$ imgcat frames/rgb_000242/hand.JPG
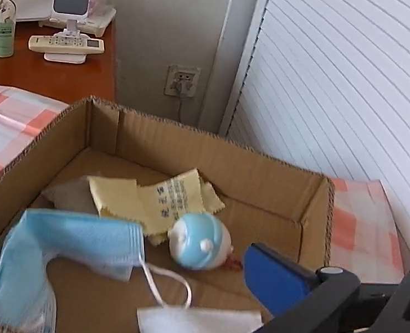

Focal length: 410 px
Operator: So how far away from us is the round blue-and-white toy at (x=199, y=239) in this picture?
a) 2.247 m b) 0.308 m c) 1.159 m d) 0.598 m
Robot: b
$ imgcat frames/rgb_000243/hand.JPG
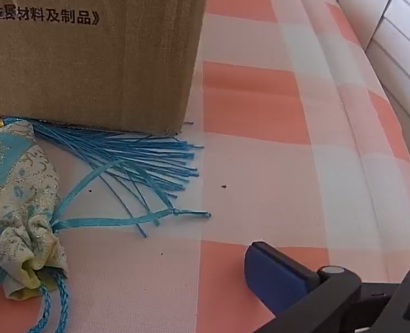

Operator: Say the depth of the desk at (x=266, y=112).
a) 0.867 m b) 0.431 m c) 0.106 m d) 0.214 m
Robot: d
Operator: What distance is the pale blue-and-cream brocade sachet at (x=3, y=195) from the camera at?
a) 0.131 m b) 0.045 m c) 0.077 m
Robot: a
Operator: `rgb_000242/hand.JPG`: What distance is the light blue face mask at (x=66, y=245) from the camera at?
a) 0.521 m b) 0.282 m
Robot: b
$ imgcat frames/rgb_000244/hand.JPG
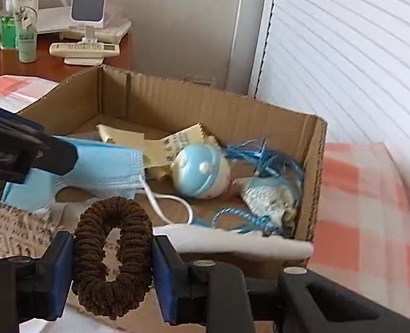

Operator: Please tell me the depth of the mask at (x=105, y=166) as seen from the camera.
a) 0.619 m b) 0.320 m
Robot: b
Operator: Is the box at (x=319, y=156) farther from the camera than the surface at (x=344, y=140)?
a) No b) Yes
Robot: a
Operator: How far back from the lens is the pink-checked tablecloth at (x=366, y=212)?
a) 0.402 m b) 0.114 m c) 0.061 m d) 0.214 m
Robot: a
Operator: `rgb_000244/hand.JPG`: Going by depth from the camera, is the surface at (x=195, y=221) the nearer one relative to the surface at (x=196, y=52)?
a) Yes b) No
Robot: a
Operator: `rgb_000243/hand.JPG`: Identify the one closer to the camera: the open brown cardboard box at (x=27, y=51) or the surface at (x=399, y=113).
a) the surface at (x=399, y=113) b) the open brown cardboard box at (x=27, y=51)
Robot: b
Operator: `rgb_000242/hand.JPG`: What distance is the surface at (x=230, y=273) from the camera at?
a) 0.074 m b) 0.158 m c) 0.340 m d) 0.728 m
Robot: c
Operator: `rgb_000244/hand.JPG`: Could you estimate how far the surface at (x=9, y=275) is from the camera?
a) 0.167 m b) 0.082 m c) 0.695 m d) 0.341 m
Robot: b
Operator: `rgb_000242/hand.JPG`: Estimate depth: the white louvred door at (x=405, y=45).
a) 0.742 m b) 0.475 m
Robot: b
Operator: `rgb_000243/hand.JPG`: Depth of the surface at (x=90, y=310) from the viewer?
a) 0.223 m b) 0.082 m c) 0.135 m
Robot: c
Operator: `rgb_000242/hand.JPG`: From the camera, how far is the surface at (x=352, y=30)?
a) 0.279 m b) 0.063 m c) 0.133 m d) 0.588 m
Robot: d
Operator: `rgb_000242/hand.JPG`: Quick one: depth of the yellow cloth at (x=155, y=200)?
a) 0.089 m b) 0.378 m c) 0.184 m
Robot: b
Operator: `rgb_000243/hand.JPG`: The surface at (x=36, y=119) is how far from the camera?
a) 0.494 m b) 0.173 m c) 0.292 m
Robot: b
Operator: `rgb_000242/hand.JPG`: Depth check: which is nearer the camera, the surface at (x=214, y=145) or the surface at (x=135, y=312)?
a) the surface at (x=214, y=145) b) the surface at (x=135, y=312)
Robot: b
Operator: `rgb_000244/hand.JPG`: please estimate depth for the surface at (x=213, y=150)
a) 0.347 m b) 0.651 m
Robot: a
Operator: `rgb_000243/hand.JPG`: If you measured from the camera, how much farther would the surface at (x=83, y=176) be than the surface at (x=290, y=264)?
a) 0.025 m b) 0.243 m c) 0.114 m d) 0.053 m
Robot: d
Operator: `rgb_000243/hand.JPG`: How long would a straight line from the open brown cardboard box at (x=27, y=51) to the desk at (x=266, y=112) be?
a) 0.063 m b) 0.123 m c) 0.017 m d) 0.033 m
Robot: b
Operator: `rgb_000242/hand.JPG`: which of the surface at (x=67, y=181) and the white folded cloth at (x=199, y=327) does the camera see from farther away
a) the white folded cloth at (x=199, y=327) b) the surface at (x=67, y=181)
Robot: b
